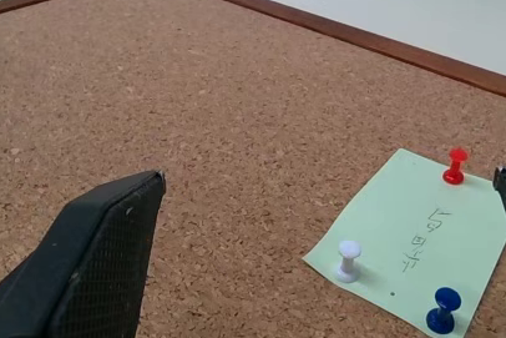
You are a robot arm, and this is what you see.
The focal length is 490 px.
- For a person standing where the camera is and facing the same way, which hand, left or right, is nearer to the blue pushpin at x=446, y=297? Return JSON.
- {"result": "right"}
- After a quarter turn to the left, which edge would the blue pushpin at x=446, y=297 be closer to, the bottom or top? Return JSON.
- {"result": "top"}
